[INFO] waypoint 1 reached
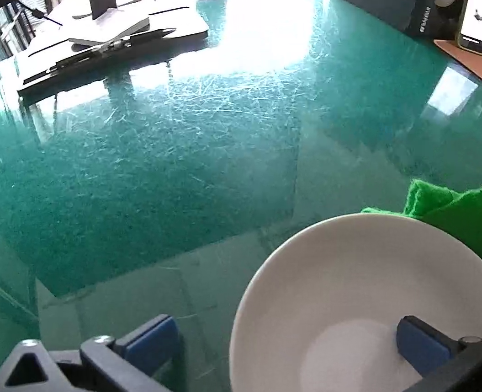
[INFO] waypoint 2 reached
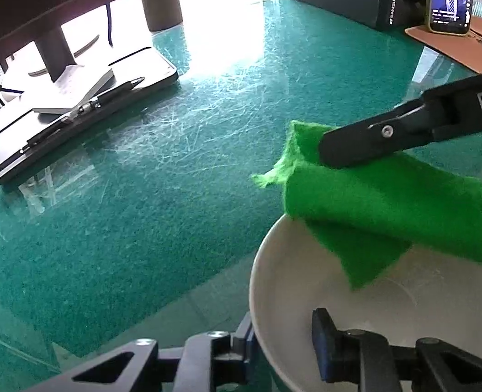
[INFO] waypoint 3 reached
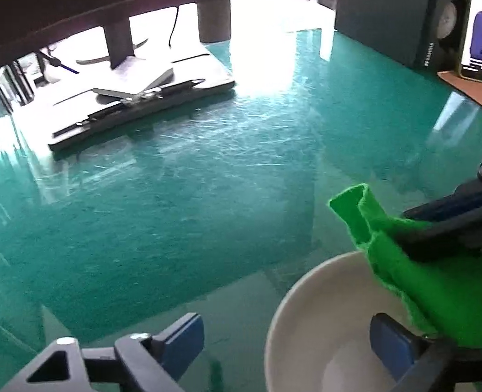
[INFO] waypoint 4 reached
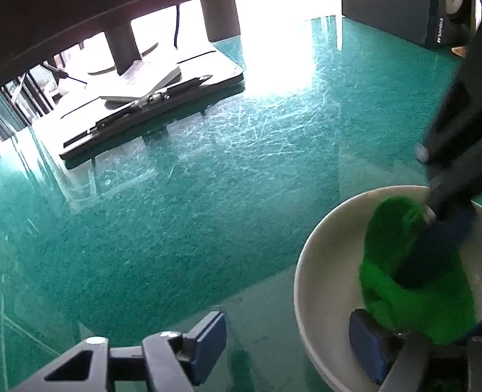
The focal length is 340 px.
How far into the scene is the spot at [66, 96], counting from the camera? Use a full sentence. The estimated depth of the spot at [66, 96] from the camera is 43.2 centimeters.
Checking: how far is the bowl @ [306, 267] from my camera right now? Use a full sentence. The range from the camera to the bowl @ [306, 267] is 14.2 centimeters.
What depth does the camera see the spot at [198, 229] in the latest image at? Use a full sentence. From the lens, the spot at [198, 229] in the latest image is about 22.2 centimeters away.
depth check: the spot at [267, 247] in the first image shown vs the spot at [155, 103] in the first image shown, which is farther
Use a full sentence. Of the spot at [267, 247] in the first image shown and the spot at [155, 103] in the first image shown, the camera is farther from the spot at [155, 103] in the first image shown.
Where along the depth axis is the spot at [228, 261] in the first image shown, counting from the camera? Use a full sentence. The scene depth at the spot at [228, 261] in the first image shown is 16.9 centimeters.
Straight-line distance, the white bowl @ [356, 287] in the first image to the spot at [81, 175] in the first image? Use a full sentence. As the crow flies, the white bowl @ [356, 287] in the first image to the spot at [81, 175] in the first image is 18.4 centimeters.
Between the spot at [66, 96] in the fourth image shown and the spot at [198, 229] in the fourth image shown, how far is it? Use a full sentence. distance from the spot at [198, 229] in the fourth image shown to the spot at [66, 96] in the fourth image shown is roughly 35.1 centimeters
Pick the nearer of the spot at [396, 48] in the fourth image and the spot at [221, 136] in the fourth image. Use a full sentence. Out of the spot at [396, 48] in the fourth image and the spot at [221, 136] in the fourth image, closest to the camera is the spot at [221, 136] in the fourth image.
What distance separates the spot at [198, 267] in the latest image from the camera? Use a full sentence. The spot at [198, 267] in the latest image is at a depth of 20.1 centimeters.
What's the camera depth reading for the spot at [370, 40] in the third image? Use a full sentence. Measured from the camera, the spot at [370, 40] in the third image is 47.2 centimeters away.
